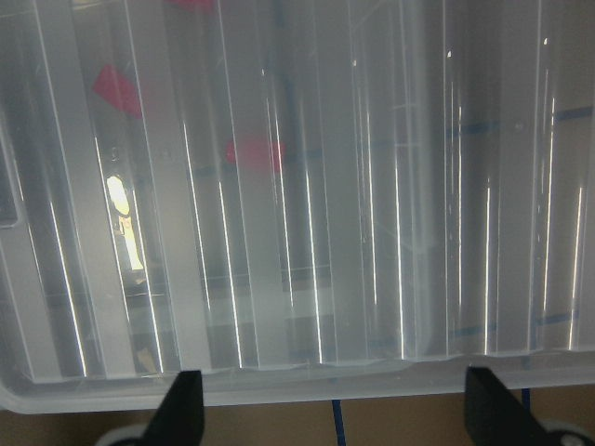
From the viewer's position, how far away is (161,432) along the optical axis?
0.361 ft

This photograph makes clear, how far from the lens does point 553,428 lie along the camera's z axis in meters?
0.525

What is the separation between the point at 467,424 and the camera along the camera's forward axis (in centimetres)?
14.4

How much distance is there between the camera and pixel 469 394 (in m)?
0.142

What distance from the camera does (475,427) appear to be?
139mm

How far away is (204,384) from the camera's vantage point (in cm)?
34.1

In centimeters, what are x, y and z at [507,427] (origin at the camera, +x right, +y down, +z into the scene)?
(5.5, 5.6, 11.6)

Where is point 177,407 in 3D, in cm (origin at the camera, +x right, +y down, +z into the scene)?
(-3.5, 5.3, 12.0)

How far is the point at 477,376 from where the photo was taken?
13.7 cm

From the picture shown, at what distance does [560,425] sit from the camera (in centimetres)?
53.4

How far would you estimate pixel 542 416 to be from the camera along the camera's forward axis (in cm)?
53.3
